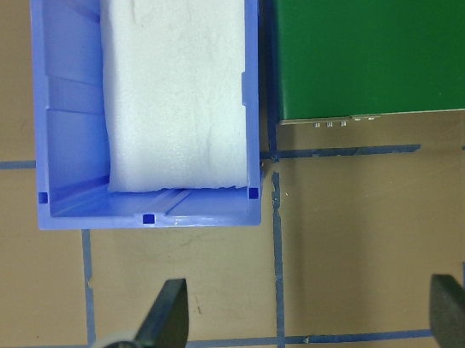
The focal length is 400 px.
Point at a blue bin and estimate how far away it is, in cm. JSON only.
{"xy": [73, 162], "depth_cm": 40.0}
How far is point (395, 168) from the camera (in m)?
0.50
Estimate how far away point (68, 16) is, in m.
0.40
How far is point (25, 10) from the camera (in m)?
0.49
